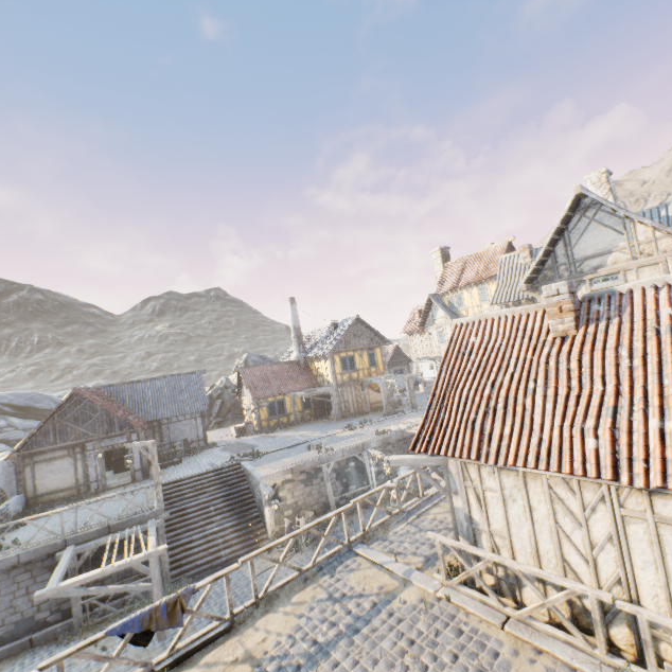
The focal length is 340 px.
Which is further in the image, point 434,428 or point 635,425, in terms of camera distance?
point 434,428

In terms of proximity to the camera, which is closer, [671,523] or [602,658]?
[671,523]

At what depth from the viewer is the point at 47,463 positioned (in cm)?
1815

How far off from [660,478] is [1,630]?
2019 cm

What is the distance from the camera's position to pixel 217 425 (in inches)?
1396

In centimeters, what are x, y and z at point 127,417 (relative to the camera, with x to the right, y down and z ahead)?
(-1220, 478, 1987)

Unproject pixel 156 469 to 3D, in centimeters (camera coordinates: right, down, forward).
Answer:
(-811, 603, 1532)

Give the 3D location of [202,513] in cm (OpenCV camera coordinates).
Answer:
(-697, 933, 1777)

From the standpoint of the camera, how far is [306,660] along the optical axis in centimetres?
631

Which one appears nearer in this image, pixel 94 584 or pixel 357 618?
pixel 357 618

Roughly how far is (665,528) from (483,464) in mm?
2680

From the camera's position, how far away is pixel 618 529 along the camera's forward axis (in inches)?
210

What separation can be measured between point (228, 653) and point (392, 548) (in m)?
4.60

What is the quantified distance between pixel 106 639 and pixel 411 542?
1189 centimetres

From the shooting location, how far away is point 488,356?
8568mm

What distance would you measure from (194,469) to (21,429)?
67.9 feet

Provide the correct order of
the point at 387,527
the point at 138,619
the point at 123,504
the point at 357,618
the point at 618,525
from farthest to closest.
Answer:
1. the point at 123,504
2. the point at 387,527
3. the point at 357,618
4. the point at 138,619
5. the point at 618,525

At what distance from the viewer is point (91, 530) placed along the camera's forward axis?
1391 cm

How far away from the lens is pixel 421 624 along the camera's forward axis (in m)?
6.72

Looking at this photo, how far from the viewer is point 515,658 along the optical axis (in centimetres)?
573

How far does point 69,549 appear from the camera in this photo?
12929 mm

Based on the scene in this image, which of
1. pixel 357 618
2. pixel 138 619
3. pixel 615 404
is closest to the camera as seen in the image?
pixel 615 404

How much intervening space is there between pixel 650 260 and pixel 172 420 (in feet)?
93.9
